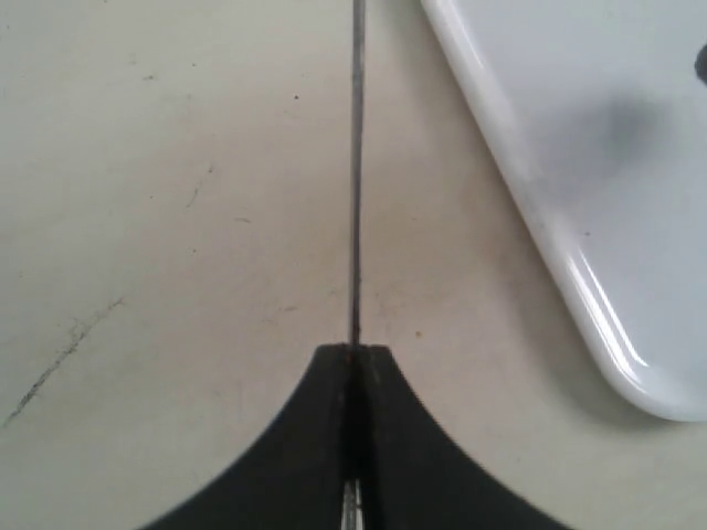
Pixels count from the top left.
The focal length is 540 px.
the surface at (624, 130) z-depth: 0.241 metres
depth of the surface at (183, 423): 0.216 metres
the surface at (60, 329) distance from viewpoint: 0.230 metres
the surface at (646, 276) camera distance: 0.221 metres
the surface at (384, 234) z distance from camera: 0.235 metres
